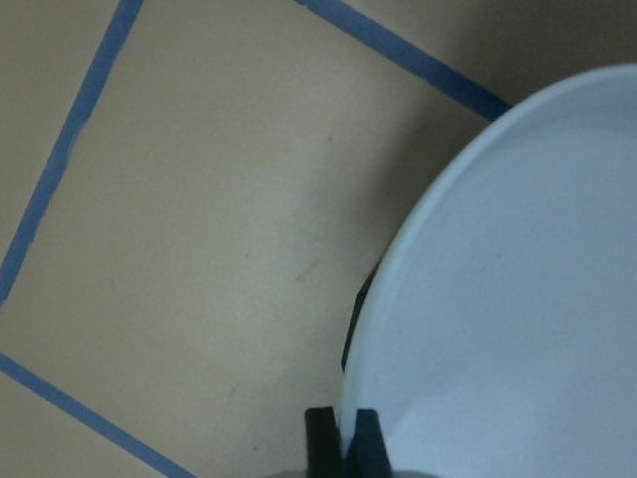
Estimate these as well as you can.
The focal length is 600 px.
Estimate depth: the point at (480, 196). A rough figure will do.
The distance from the camera to the point at (480, 196) is 181 millimeters.

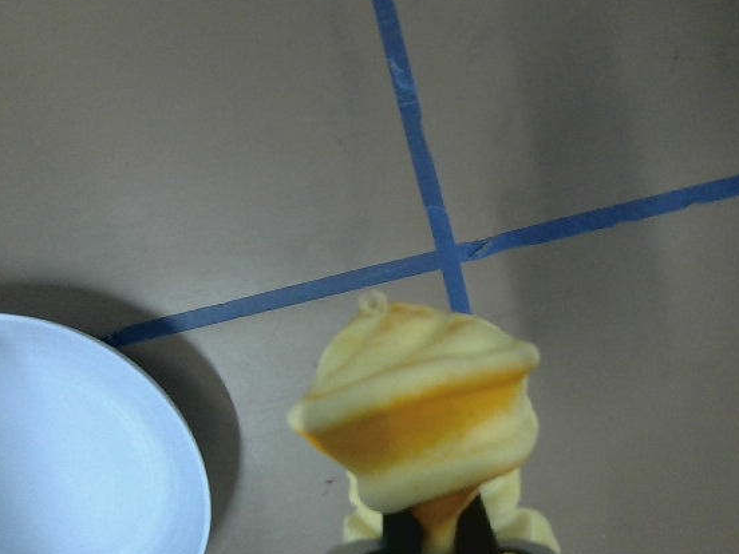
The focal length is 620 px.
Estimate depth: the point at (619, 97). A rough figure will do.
The distance from the camera to the point at (619, 97) is 291 millimeters.

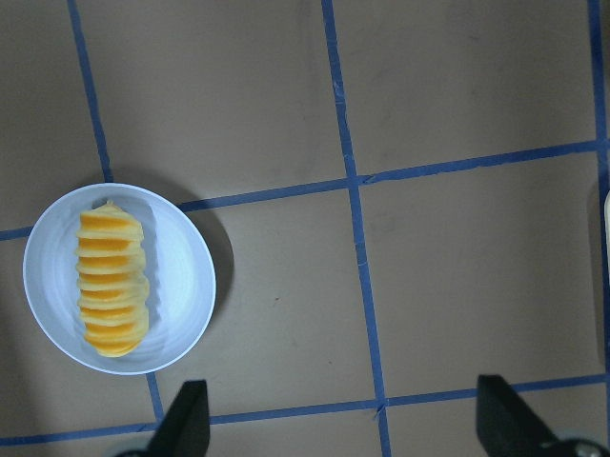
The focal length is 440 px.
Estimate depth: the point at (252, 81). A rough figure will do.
The distance from the camera to the point at (252, 81) is 430 millimeters.

